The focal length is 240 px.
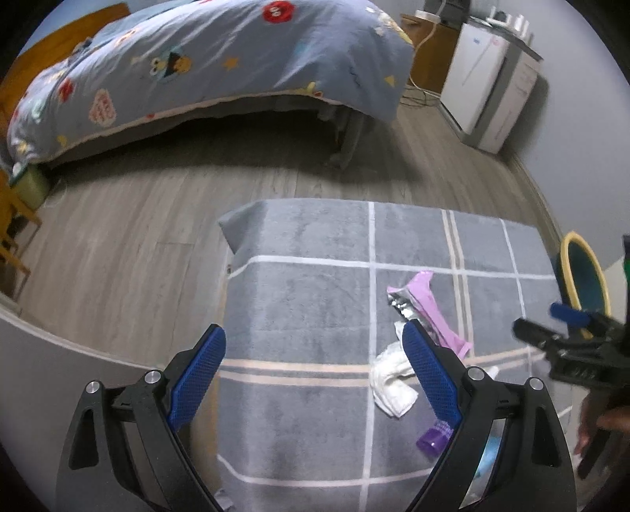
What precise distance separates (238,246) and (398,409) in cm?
28.7

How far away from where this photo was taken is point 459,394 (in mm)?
60

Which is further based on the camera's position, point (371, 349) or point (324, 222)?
point (324, 222)

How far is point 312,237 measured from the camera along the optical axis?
291mm

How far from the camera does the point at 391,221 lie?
1.016 ft

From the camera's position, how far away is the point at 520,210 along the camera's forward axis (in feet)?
2.25

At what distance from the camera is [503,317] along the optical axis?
0.25m

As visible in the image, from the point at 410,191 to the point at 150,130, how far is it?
897mm

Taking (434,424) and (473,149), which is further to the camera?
(473,149)

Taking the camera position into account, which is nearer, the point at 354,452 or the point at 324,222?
the point at 354,452

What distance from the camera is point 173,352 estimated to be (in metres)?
0.42

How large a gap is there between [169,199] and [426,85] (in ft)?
5.12

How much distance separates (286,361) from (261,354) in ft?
0.08

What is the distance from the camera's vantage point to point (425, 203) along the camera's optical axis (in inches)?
25.43

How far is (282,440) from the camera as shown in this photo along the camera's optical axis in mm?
184

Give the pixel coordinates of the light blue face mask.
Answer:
(490, 453)

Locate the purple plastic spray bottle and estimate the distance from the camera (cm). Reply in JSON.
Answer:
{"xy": [433, 437], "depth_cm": 16.5}

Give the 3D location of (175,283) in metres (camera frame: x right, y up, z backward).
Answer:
(-0.325, -0.053, -0.490)

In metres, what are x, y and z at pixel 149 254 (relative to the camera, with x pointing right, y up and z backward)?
(-0.432, 0.015, -0.520)
